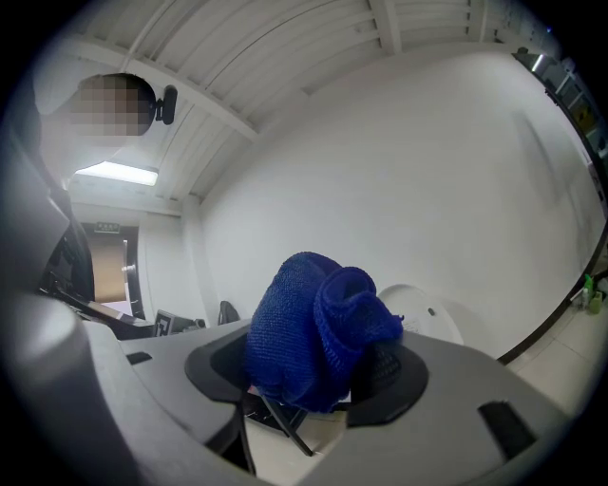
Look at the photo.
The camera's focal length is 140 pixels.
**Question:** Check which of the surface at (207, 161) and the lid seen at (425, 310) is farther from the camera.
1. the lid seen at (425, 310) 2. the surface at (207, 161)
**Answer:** 2

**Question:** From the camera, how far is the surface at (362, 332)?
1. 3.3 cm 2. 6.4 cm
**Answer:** 2

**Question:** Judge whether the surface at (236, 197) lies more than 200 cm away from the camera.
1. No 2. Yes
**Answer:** 1

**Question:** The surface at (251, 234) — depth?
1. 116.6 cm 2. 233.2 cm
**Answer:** 1

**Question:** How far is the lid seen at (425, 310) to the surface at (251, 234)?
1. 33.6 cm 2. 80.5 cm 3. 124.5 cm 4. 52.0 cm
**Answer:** 3

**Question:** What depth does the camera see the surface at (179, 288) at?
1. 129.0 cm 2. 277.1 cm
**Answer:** 1

